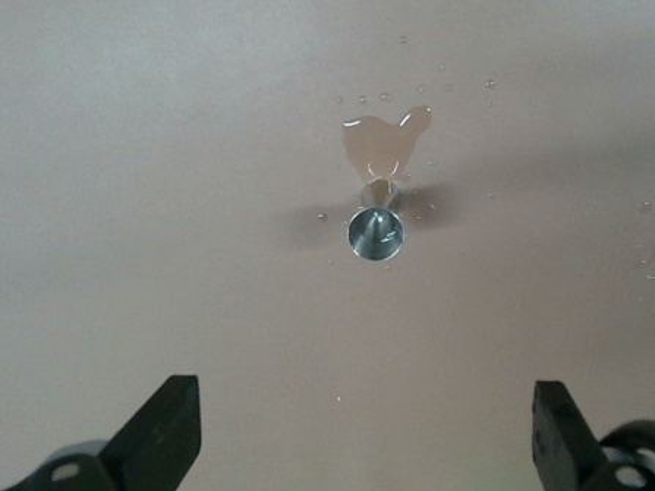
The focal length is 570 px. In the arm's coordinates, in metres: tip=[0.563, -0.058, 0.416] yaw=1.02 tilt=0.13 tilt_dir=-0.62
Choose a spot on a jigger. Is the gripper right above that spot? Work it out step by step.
Jigger: at (377, 235)
Going straight down, the gripper lands at: (396, 164)
Error right in the picture ≈ -0.014 m
Error up in the picture ≈ -0.042 m
Picture right, in the arm's axes = (cos(yaw), sin(yaw)) = (cos(1.02), sin(1.02)) = (0.523, 0.852)
Picture up, in the arm's axes = (-sin(yaw), cos(yaw)) = (-0.852, 0.523)
Move = error right · picture right + error up · picture up = -0.014 · (0.523, 0.852) + (-0.042) · (-0.852, 0.523) = (0.028, -0.034) m
New position = tip + move = (0.563, -0.058) + (0.028, -0.034) = (0.591, -0.092) m
Length of the move = √(0.028² + (-0.034)²) = 0.044 m
Lined up (within 0.02 m)? 0.044 ≥ 0.02, so no
